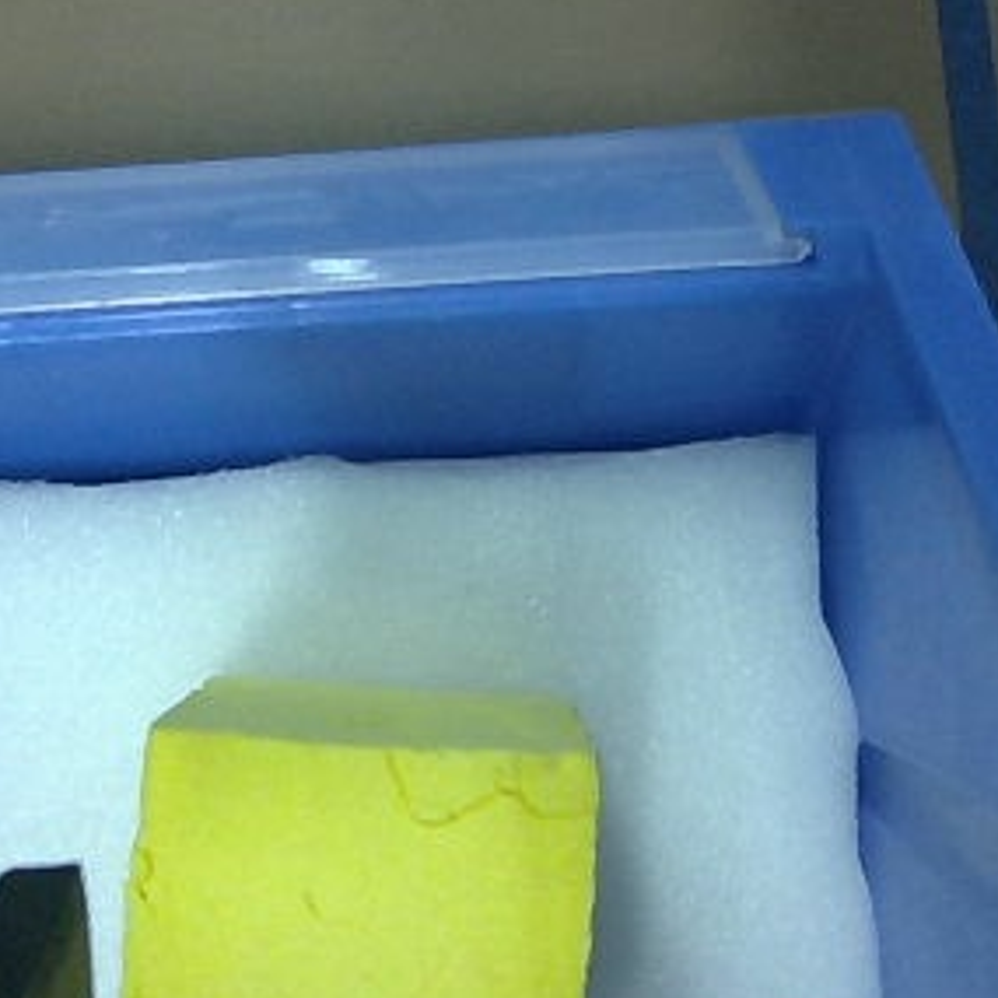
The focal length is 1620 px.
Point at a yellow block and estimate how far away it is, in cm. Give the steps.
Pixel: (362, 919)
Edge pixels: (126, 912), (594, 940)
Size in pixels = √((594 − 126)² + (940 − 912)²) = 469 px
Real size ≈ 6.1 cm
Distance from the camera = focal length × real size ÷ size in pixels = 1620 × 6.1 ÷ 469 = 21.1 cm
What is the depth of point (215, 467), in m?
0.28
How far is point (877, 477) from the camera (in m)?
0.25
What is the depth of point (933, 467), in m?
0.22
